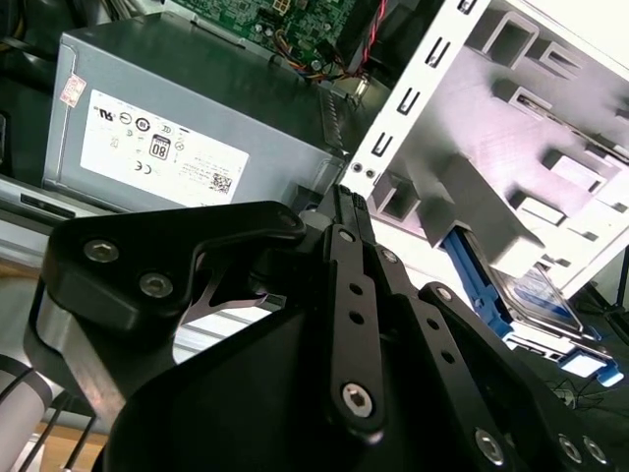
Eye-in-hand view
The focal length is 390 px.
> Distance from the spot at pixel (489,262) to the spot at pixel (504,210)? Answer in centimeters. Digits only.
4.3
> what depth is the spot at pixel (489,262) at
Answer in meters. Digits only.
0.257
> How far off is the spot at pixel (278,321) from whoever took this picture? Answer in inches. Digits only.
3.4
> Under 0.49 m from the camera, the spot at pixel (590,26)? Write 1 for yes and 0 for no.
1
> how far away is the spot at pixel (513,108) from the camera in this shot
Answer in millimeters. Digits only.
336
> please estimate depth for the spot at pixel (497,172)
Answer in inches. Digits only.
14.5
